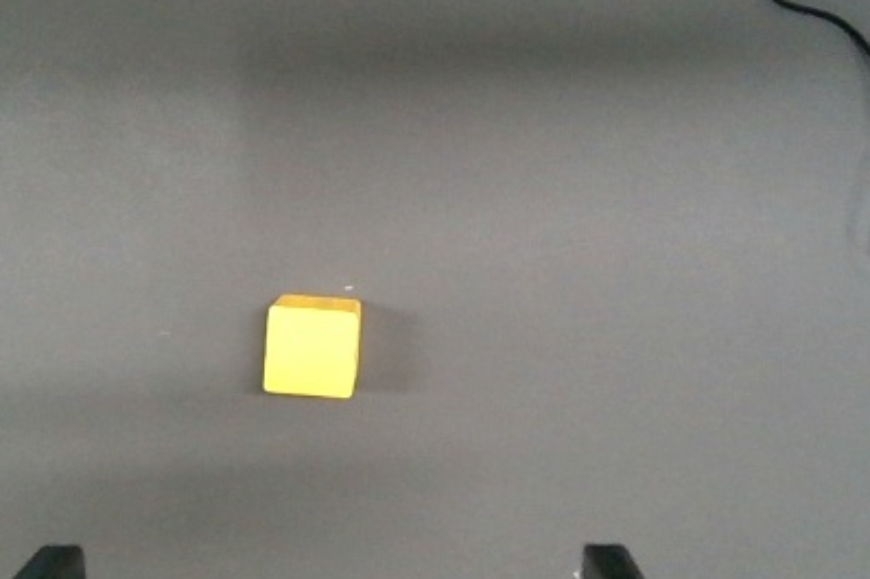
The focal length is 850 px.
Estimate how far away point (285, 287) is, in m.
0.526
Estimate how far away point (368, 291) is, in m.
0.525
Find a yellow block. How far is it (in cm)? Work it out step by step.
Location: (311, 333)
Endpoints: (309, 394), (315, 298)
Apparent size = √((315 − 309)² + (394 − 298)²) = 96 px
Physical size ≈ 5.4 cm
Distance = focal length × physical size / apparent size = 850 × 5.4 / 96 = 47.8 cm
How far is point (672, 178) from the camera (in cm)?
51.3
